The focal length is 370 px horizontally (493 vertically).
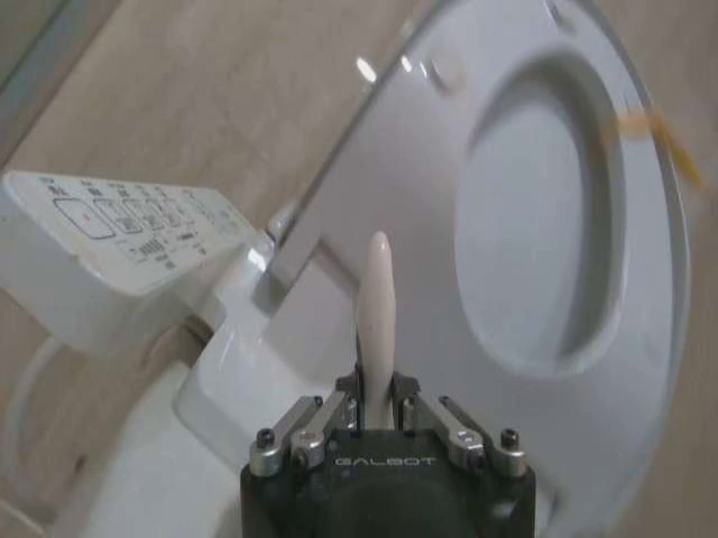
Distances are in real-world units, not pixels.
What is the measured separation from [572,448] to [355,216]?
0.286 metres

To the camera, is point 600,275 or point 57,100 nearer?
point 600,275

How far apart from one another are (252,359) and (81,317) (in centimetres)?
16.4

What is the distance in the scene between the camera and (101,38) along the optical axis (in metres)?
0.600

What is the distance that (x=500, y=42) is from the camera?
38.8 cm

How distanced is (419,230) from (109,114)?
1.853 feet

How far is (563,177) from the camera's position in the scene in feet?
1.507

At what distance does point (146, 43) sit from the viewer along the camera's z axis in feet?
2.015

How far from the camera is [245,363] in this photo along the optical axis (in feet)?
0.995

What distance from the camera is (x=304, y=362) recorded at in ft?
1.096

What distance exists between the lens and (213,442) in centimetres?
26.8

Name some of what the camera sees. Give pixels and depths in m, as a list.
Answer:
- control panel (123, 230): 0.194 m

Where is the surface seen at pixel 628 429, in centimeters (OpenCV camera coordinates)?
(27.4, 12.0, 37.2)

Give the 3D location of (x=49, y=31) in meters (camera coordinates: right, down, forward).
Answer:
(-0.497, -0.290, 0.582)

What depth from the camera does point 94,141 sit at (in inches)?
23.41

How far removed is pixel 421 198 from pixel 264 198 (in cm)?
40.2

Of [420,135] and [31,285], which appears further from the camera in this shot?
[420,135]

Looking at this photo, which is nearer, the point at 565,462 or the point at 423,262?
the point at 423,262
